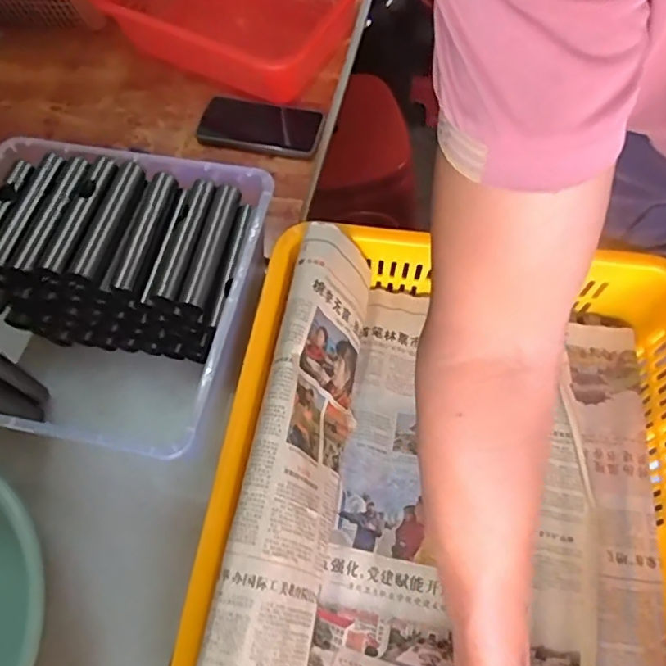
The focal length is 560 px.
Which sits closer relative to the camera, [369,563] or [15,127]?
[369,563]

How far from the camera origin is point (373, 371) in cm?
59.9

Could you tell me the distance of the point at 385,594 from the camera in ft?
1.68

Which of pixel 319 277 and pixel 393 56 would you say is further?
pixel 393 56

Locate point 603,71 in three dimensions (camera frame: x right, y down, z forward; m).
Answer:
(0.098, -0.095, 0.205)

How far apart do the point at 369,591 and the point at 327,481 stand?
11.5 cm

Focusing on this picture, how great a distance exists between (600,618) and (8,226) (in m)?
0.67

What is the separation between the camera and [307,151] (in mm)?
731

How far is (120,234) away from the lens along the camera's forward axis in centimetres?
55.1

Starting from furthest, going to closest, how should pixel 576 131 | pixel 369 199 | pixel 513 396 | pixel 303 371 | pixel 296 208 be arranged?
pixel 369 199, pixel 296 208, pixel 303 371, pixel 513 396, pixel 576 131

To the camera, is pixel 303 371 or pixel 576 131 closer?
pixel 576 131

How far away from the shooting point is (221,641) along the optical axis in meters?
0.39

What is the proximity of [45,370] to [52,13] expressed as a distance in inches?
21.35

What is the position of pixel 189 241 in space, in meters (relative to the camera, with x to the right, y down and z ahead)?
(-0.143, -0.091, 0.551)

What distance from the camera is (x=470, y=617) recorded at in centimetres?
33.2

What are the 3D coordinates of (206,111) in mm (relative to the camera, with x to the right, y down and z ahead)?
(-174, -303, 765)

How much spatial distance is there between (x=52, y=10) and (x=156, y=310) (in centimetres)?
55.3

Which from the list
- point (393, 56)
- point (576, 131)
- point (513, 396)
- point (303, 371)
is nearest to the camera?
point (576, 131)

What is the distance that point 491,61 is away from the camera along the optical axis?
0.21m

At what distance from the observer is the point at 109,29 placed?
0.81 m

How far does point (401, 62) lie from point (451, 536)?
1.26m

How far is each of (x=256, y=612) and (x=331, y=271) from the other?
0.995 feet

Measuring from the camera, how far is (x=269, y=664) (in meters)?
0.40
